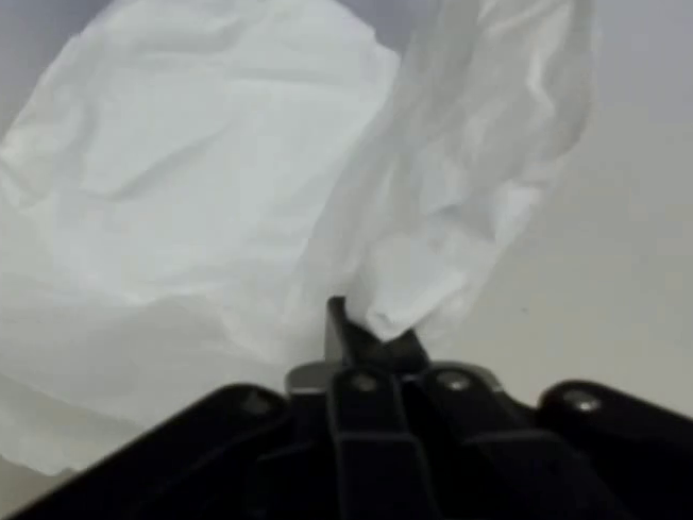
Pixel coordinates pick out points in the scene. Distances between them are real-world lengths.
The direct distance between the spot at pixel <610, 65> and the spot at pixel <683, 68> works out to 9 cm.
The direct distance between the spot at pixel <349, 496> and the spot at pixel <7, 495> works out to 44 cm.
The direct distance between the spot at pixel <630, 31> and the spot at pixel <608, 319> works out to 35 cm.
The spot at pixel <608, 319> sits 68 cm from the camera.
